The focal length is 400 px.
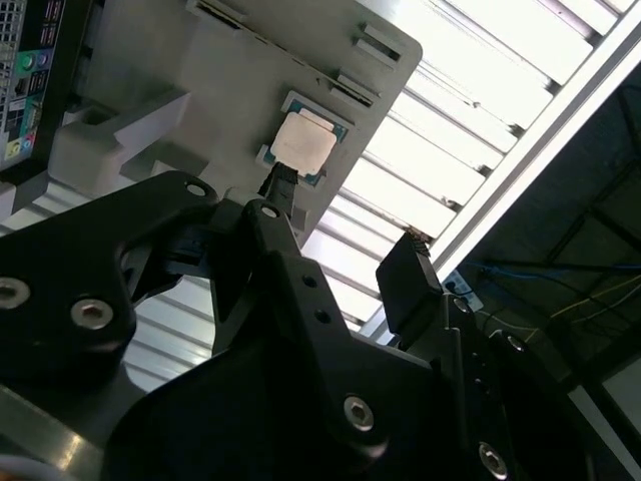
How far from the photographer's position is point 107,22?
0.936ft

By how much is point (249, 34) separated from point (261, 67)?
2.4 cm

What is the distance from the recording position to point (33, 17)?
250mm

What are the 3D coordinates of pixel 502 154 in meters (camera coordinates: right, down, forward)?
(0.155, -0.070, 0.335)

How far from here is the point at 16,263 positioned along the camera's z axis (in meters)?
0.06

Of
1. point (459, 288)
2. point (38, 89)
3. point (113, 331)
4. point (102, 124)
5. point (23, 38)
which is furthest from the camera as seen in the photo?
point (459, 288)

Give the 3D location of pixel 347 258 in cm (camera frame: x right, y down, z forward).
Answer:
(2.7, 2.0, 38.7)

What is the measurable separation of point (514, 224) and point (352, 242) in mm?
1069

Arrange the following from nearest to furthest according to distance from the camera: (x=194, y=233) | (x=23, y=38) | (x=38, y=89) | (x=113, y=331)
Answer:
(x=113, y=331)
(x=194, y=233)
(x=23, y=38)
(x=38, y=89)

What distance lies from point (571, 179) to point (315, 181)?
115.5cm

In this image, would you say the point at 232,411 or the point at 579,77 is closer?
the point at 232,411

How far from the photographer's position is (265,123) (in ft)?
1.04

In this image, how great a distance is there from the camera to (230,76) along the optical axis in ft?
0.99

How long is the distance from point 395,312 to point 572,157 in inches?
50.12

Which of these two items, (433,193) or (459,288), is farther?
(459,288)

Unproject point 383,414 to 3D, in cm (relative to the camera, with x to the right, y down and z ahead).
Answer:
(1.1, 3.0, 6.6)

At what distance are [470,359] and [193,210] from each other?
77 mm

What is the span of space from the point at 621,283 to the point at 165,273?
1627 millimetres

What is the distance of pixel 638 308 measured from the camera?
1389 millimetres

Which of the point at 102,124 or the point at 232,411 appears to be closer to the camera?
the point at 232,411

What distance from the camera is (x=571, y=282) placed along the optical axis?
4.360 feet

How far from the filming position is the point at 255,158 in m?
0.33

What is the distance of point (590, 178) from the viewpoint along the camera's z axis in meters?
1.18
